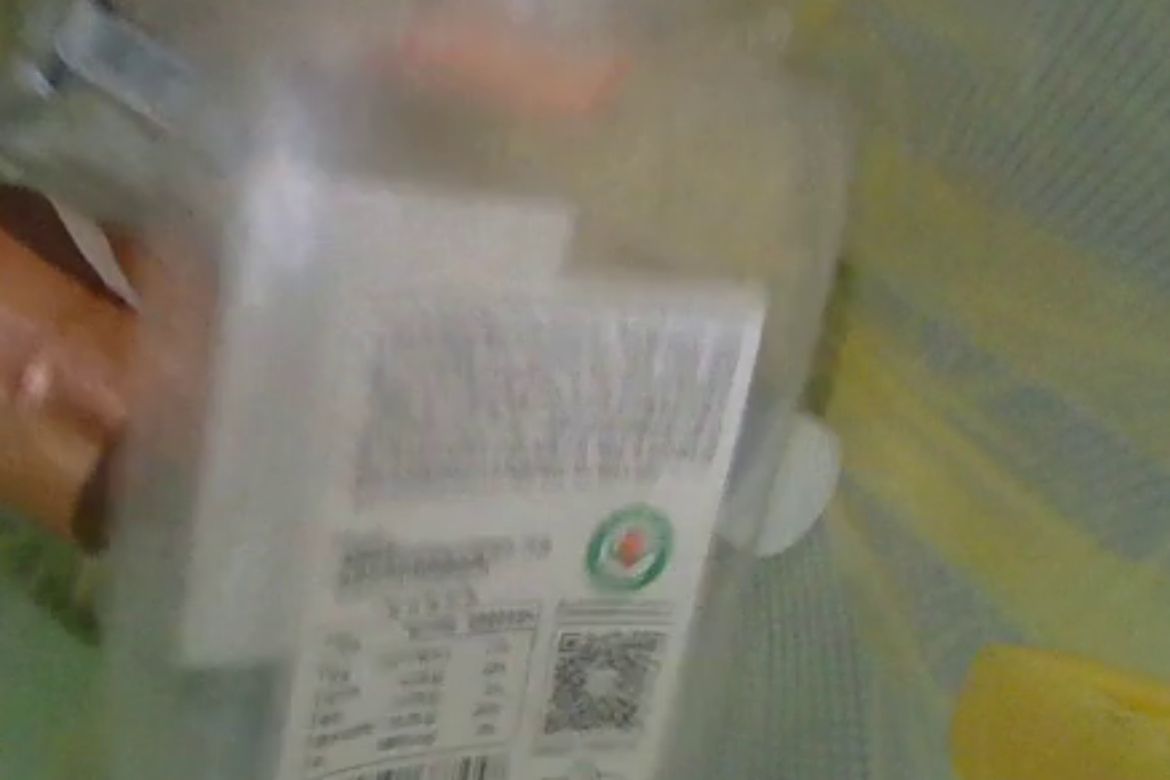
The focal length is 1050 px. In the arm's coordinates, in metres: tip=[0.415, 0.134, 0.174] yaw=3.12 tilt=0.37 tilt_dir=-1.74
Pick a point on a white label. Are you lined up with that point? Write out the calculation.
White label: pixel (530, 455)
Going straight down, the gripper lands at: (418, 561)
Offset right in the picture ≈ 0.014 m
Offset up in the picture ≈ 0.013 m
Picture right, in the arm's axes = (cos(yaw), sin(yaw)) = (cos(3.12), sin(3.12)) = (-1.000, 0.022)
Picture up, in the arm's axes = (-sin(yaw), cos(yaw)) = (-0.022, -1.000)
Move = offset right * picture right + offset up * picture up = 0.014 * (-1.000, 0.022) + 0.013 * (-0.022, -1.000) = (-0.014, -0.013) m
New position = tip + move = (0.415, 0.134) + (-0.014, -0.013) = (0.401, 0.121) m
Length of the move = sqrt((-0.014)^2 + (-0.013)^2) = 0.019 m
Lined up (within 0.02 m)? 0.019 < 0.02, so yes
